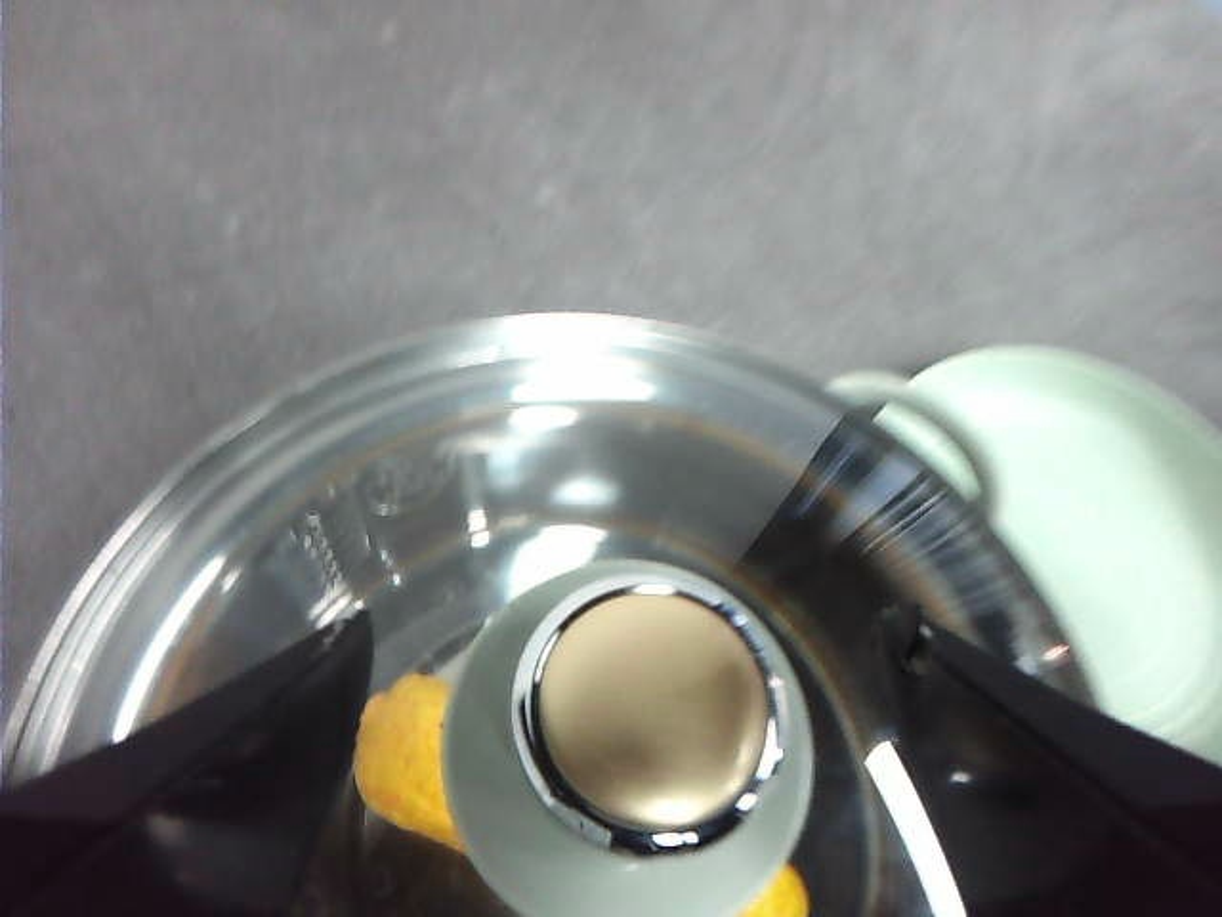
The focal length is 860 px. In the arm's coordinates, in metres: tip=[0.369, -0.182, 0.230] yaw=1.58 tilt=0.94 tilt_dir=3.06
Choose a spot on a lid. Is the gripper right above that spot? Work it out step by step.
Lid: pixel (455, 472)
Going straight down, the gripper lands at: (611, 680)
Error right in the image ~ -0.039 m
Error up in the image ~ 0.086 m
Image right, in the arm's axes = (cos(yaw), sin(yaw)) = (cos(1.58), sin(1.58)) = (-0.009, 1.000)
Image up, in the arm's axes = (-sin(yaw), cos(yaw)) = (-1.000, -0.009)
Move = error right * image right + error up * image up = -0.039 * (-0.009, 1.000) + 0.086 * (-1.000, -0.009) = (-0.086, -0.040) m
Target = tip + move = (0.369, -0.182) + (-0.086, -0.040) = (0.283, -0.222) m
Length of the move = sqrt((-0.086)**2 + (-0.040)**2) = 0.095 m
Lined up (within 0.02 m)? 0.095 >= 0.02, so no
